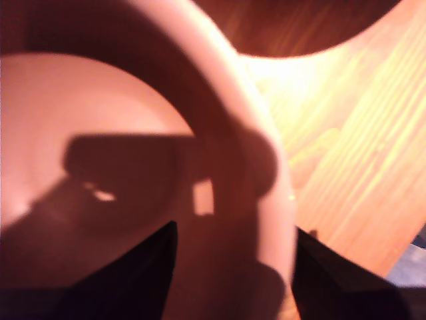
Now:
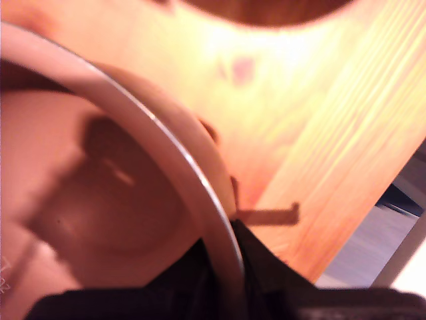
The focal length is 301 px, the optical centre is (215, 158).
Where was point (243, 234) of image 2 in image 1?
on the gripper
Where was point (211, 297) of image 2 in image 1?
on the gripper
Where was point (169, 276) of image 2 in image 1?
on the gripper
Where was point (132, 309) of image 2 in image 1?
on the gripper
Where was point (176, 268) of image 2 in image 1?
on the gripper
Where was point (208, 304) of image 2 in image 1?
on the gripper
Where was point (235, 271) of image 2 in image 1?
on the gripper
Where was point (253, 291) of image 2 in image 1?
on the gripper
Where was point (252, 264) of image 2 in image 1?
on the gripper
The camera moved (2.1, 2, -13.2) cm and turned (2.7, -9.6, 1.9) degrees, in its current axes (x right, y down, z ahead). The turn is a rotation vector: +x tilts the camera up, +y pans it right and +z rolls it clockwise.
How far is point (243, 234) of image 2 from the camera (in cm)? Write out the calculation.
Same point in image 1: it moves with the camera, so can't triangulate
Depth by eye ≈ 11.4 cm
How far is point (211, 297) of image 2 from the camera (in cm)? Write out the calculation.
Same point in image 1: it moves with the camera, so can't triangulate
Depth by eye ≈ 9.6 cm
